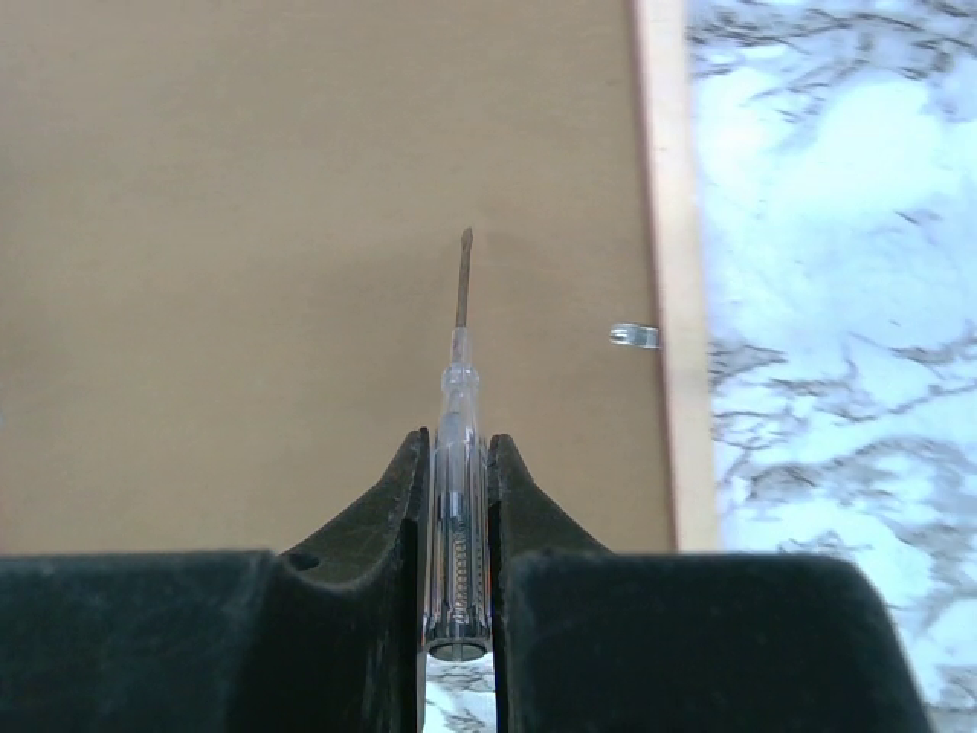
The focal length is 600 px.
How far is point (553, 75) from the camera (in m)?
0.21
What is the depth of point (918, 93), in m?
0.20
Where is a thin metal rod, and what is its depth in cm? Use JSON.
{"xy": [466, 235], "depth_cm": 22.1}
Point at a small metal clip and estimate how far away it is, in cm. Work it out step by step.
Location: (629, 335)
Edge pixels: (611, 331), (658, 339)
Size in the image = √((658 - 611)² + (339 - 331)²) = 48 px
True size ≈ 1.8 cm
Depth = focal length × true size / size in the image = 600 × 1.8 / 48 = 22.5 cm
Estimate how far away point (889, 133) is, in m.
0.21
